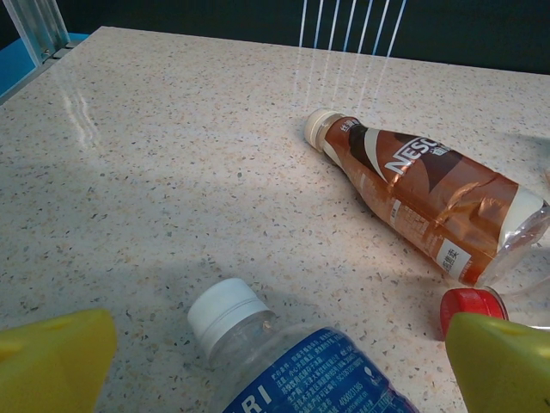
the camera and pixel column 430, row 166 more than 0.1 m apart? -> yep
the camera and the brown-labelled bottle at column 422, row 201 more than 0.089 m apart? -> yep
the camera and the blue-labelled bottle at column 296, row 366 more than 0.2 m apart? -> nope
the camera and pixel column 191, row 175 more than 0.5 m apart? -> nope
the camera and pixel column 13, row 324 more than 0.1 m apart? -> yep
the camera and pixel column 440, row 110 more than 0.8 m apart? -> nope
